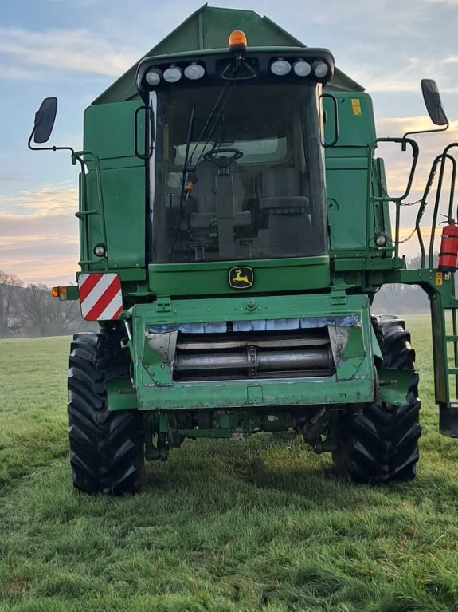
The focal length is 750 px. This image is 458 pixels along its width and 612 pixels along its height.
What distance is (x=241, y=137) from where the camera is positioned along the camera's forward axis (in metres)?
6.18

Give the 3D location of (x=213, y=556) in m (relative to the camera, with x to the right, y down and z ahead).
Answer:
(-0.09, 1.50, 4.38)

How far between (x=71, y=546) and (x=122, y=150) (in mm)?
3479

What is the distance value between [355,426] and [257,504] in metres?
1.01

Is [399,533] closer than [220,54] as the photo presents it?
Yes

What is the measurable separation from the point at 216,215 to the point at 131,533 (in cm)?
256

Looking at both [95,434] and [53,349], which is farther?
[53,349]

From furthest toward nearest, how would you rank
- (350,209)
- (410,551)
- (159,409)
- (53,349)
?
(53,349) > (350,209) > (159,409) > (410,551)

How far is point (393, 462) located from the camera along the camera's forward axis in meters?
5.81

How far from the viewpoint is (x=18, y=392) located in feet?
54.7

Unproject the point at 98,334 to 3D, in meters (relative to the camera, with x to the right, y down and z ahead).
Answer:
(-1.12, 0.25, 6.47)

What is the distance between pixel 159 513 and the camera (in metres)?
5.29

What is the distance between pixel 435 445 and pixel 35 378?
15600mm

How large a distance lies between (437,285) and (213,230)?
1.94 metres

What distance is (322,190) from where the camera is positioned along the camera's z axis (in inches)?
242

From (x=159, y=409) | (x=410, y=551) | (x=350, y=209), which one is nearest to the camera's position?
(x=410, y=551)

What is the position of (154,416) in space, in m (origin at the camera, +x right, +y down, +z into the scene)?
(-0.59, 0.86, 5.83)

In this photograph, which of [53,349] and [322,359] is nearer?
[322,359]

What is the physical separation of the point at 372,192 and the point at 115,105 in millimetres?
2310

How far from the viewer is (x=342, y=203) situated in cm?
649

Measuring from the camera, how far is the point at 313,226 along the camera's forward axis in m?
6.08

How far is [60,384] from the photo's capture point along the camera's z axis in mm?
18376

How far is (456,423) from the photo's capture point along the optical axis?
20.6ft
